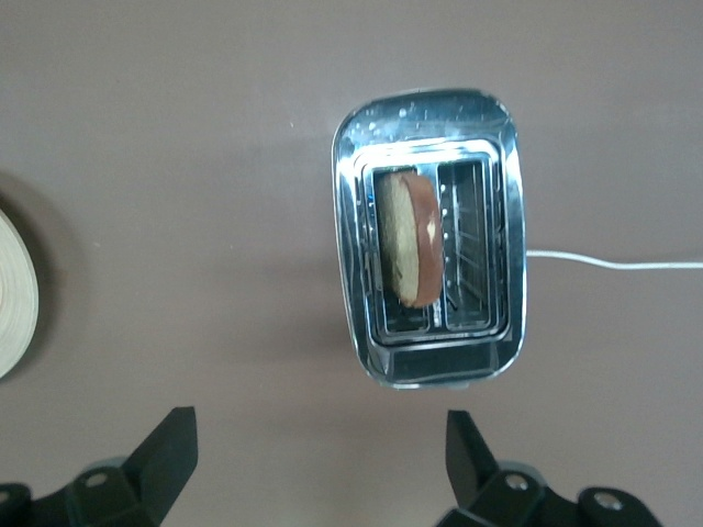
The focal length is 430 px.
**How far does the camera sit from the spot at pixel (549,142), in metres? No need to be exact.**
0.51 metres

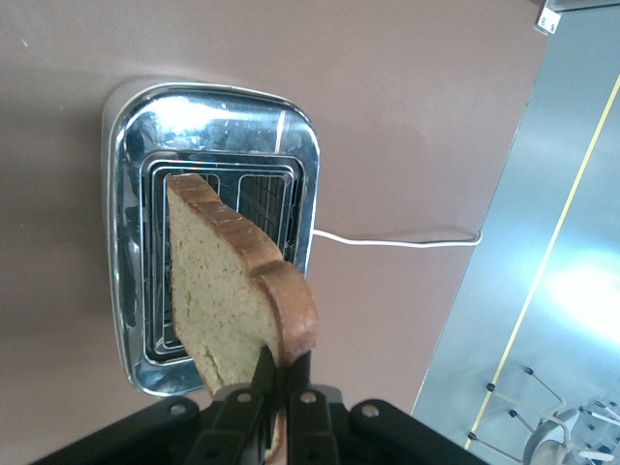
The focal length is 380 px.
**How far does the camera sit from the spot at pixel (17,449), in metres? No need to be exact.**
0.45 metres

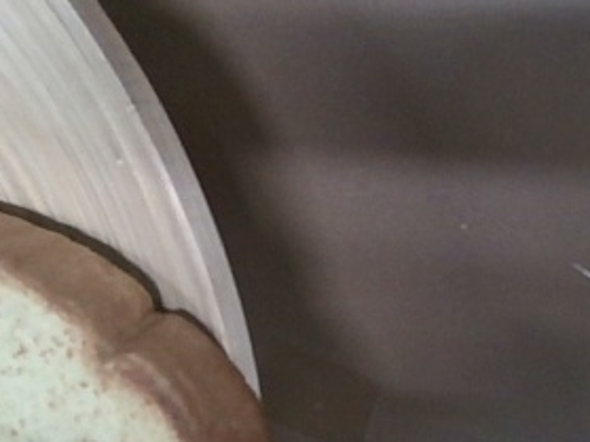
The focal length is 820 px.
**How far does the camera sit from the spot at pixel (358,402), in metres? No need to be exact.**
0.19 metres

